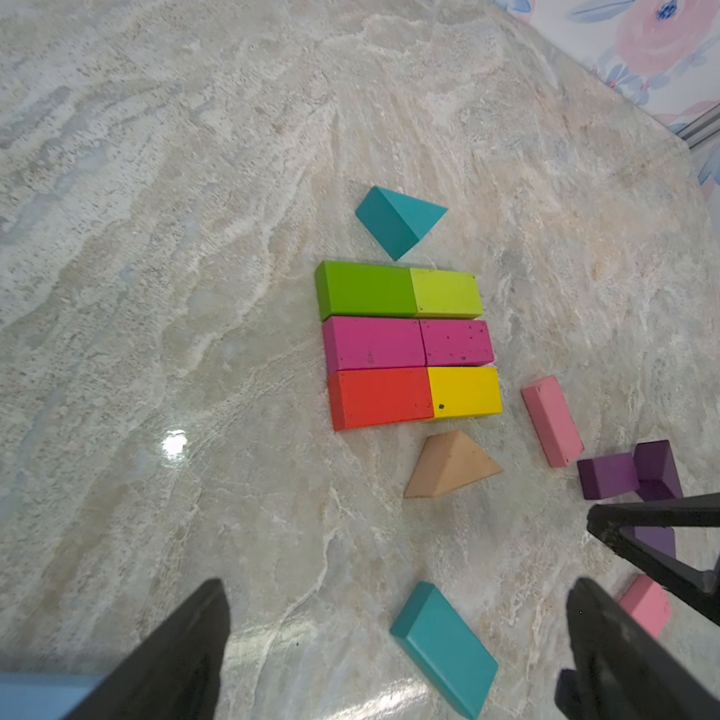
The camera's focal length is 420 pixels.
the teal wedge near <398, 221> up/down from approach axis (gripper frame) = 3.7cm up
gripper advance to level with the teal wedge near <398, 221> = 21.0cm
